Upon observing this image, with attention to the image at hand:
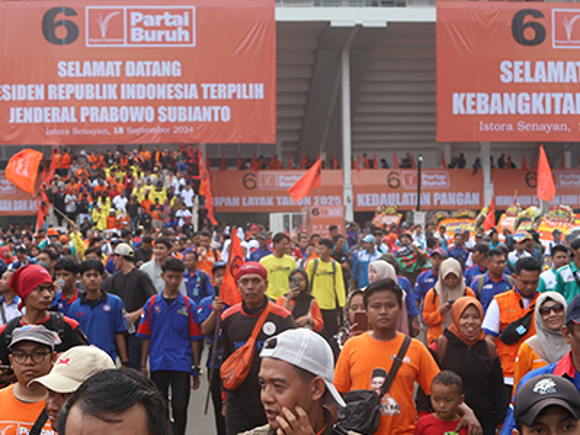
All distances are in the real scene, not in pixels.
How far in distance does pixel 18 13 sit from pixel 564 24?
54.6 feet

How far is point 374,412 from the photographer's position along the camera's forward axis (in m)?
3.05

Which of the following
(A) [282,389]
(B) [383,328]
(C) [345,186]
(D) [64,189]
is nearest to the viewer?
(A) [282,389]

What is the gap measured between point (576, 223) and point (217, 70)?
458 inches

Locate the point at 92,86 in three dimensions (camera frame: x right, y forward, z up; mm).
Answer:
(-5881, 24918, 3883)

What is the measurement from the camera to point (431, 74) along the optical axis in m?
33.1

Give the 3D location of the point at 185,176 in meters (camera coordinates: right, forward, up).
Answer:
(-3.16, 25.37, 1.22)

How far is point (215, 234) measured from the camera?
2258cm

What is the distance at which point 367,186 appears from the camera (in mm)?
27871

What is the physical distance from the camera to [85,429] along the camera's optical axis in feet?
5.26

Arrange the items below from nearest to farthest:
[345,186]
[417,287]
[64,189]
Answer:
1. [417,287]
2. [64,189]
3. [345,186]

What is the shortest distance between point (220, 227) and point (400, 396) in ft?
74.1

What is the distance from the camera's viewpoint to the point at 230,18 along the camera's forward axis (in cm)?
2557

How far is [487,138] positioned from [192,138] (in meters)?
9.16

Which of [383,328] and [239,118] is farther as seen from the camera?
[239,118]

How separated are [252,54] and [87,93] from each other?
5039 mm

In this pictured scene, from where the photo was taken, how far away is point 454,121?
89.2 feet

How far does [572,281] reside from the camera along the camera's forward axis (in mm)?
7995

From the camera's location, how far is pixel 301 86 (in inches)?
1292

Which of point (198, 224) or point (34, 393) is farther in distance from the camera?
point (198, 224)

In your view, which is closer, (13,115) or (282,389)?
(282,389)

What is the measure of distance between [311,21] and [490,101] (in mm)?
6300

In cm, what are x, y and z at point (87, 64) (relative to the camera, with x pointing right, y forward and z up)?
(-601, 2491, 453)
